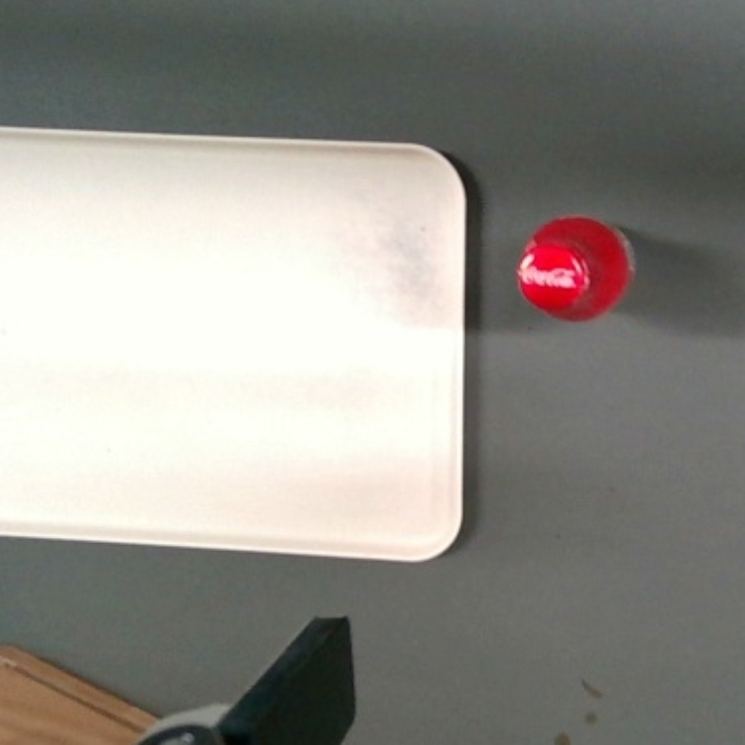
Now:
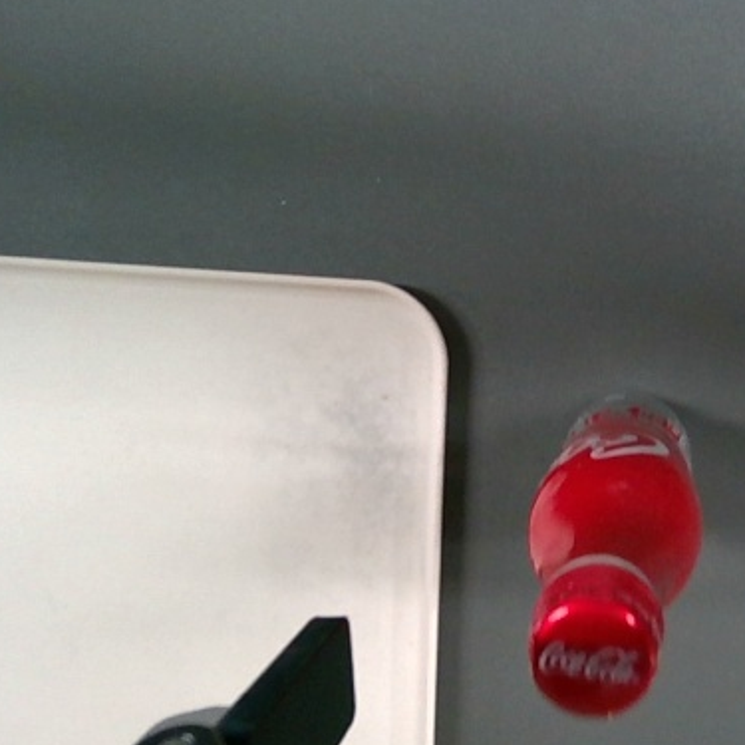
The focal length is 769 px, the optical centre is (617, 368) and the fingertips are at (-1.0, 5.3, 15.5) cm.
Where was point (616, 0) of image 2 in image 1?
out of view
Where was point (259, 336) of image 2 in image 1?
[333, 188]
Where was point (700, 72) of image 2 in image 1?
out of view
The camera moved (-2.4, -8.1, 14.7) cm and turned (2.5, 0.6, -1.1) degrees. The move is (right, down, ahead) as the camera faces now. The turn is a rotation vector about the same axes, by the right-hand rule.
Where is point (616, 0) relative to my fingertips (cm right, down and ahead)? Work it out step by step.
In image 1: out of view, so can't triangulate
Depth ≈ 31.1 cm
Right of the camera = (x − centre x) × depth / focal length = (616 − 617) × 31.1 / 769 = 0.0 cm
Down from the camera = (y − centre y) × depth / focal length = (0 − 368) × 31.1 / 769 = -14.9 cm
From the fingertips = (right, down, depth) − fingertips = (0.0, -14.9, 31.1) − (-1.0, 5.3, 15.5) = (1.0, -20.2, 15.6) cm
Between the fingers? no
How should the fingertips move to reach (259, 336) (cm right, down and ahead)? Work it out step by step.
In image 1: (333, 188)
Lens distortion: small
Without the rotation = (333, 188) rotated by (-2.5, -0.6, 1.1) degrees = (330, 217)
Shift in y = 217 − 336 = -119 px
Pixels from centre = 217 − 368 = -151 px
Depth = (focal length × move down − pixels from centre × move ahead) / shift = (769 × (-8.1) − (-151) × 14.7) / (-119) = (-6228.9 − (-2219.7)) / (-119) = -4009.2 / (-119) = 33.7 cm
Right of the camera = (x − centre x) × depth / focal length = (259 − 617) × 33.7 / 769 = -15.7 cm
Down from the camera = (y − centre y) × depth / focal length = (336 − 368) × 33.7 / 769 = -1.4 cm
From the fingertips = (right, down, depth) − fingertips = (-15.7, -1.4, 33.7) − (-1.0, 5.3, 15.5) = (-14.7, -6.7, 18.2) cm
Between the fingers? no
